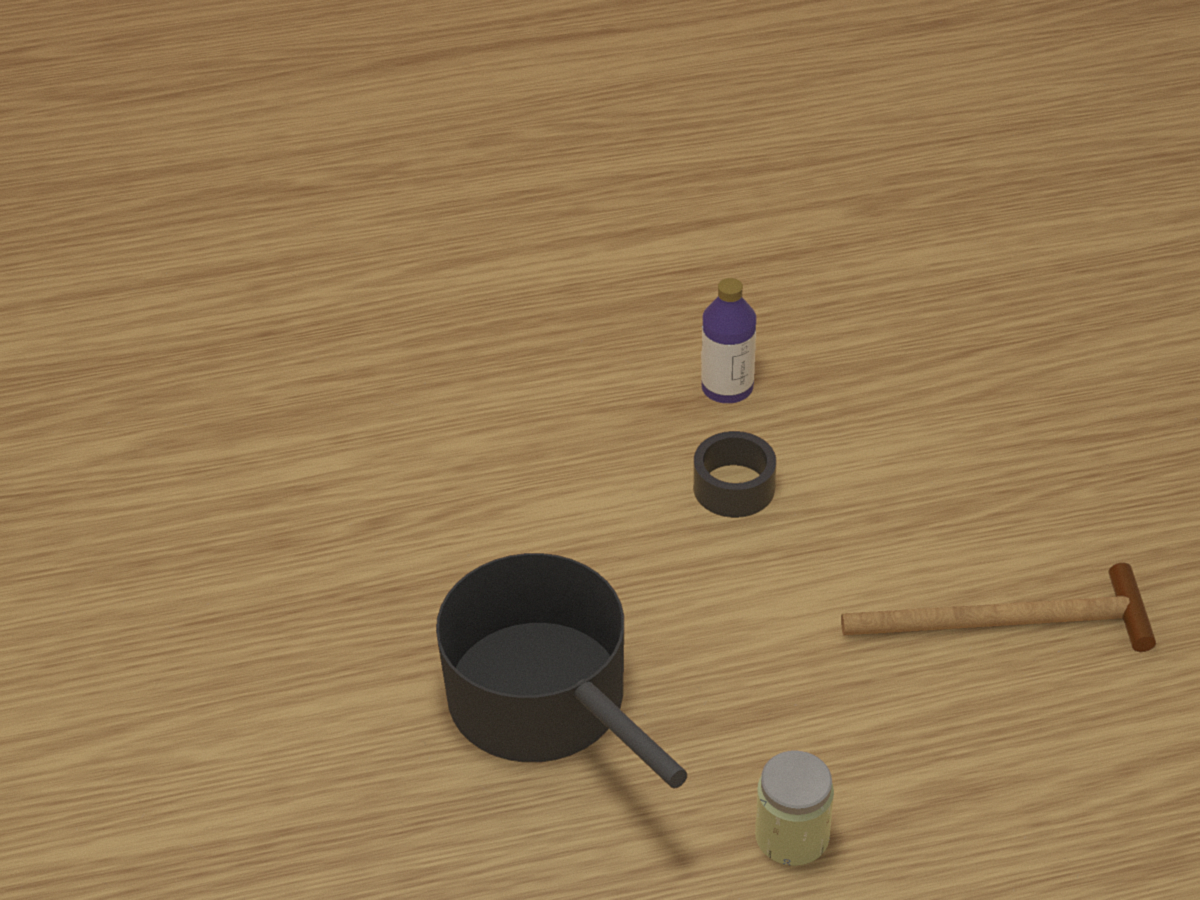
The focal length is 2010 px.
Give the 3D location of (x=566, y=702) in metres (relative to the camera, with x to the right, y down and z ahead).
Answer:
(-0.035, 0.260, 2.078)

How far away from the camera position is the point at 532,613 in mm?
2264

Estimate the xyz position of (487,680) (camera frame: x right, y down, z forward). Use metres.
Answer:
(-0.124, 0.254, 2.218)

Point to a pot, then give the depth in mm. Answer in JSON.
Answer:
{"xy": [539, 651], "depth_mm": 2245}

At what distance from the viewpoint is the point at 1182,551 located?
7.659ft

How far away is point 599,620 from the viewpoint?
2223 millimetres

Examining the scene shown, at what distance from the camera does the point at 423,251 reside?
2.755 meters

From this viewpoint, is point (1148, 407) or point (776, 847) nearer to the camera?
point (776, 847)

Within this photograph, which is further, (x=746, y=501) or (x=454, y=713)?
(x=746, y=501)

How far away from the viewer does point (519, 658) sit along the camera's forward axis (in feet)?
7.345

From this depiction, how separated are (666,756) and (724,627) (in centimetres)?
32.2

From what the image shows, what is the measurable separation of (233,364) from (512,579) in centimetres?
59.1

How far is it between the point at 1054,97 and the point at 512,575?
1264mm

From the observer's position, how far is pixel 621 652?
212.3 cm

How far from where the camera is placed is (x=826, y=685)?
2.207 meters

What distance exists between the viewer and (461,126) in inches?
116.45

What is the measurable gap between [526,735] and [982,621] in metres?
0.532

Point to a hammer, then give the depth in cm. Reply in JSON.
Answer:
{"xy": [1020, 613], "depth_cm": 224.4}

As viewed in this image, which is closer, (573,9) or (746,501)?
(746,501)
